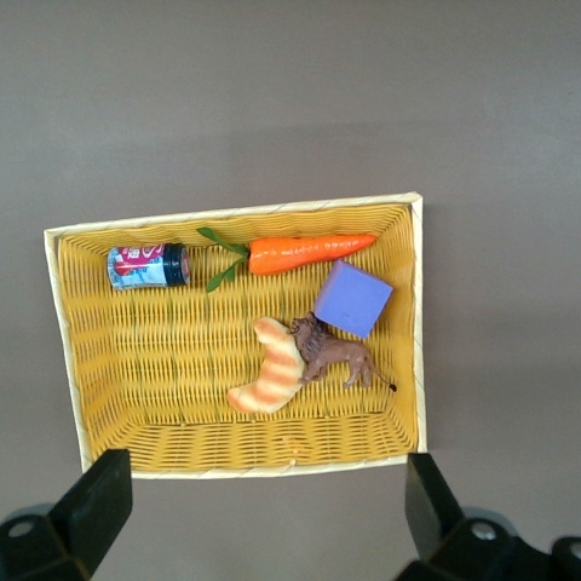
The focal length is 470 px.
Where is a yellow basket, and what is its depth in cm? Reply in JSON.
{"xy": [154, 356], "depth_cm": 56.4}
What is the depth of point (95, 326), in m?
0.537
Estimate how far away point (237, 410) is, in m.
0.564
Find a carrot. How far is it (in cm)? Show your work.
Position in the image: (272, 254)
Opposite edges: (249, 256), (353, 252)
Apparent size = sqrt((353 - 249)^2 + (256 - 252)^2) = 104 px
Actual size ≈ 11.5 cm
Distance = focal length * actual size / apparent size = 470 * 11.5 / 104 = 52.0 cm
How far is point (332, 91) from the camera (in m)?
0.516
